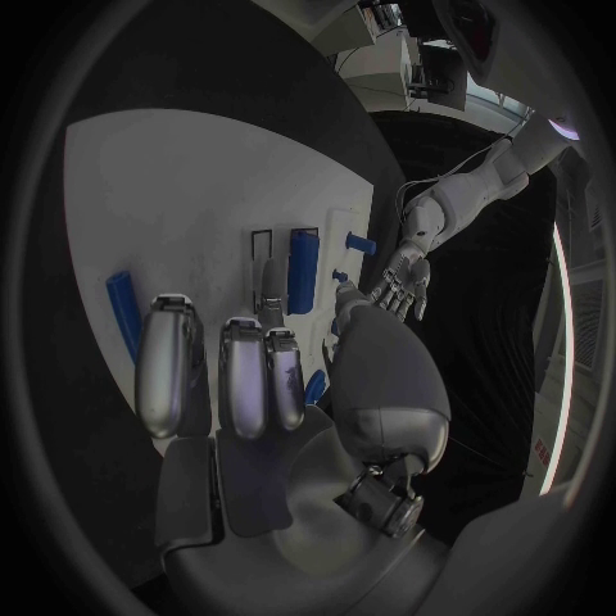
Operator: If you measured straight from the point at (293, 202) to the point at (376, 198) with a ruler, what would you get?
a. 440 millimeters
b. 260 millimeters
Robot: b
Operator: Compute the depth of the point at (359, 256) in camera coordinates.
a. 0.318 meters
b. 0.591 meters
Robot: a
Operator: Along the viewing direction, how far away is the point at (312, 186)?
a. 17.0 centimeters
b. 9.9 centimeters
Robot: a
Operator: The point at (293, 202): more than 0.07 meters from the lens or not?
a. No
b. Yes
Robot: b
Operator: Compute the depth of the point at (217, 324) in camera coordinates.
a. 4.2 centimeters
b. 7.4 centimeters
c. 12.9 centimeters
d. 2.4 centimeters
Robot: c
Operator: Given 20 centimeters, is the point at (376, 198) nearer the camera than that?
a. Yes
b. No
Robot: b
